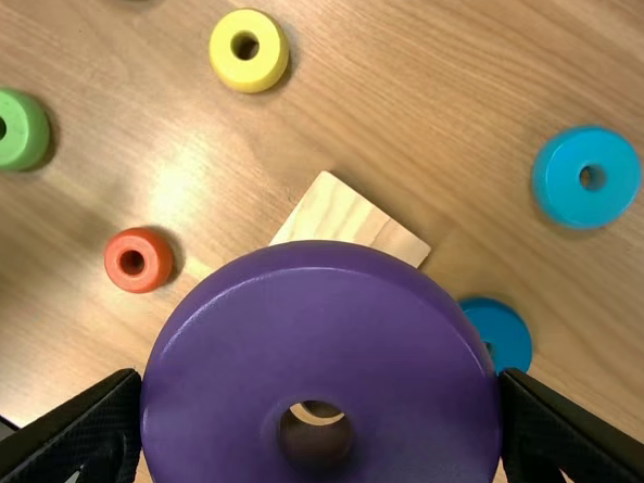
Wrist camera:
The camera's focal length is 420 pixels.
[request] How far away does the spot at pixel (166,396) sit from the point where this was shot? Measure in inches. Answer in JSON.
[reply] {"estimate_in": 3.3}
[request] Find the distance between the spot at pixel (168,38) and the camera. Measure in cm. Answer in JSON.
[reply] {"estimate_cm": 27.1}
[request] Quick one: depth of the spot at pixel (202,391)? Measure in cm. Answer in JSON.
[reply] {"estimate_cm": 8.3}
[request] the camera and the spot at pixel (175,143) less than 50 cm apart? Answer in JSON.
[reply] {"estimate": true}
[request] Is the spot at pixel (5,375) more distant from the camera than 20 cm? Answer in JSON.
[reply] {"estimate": true}
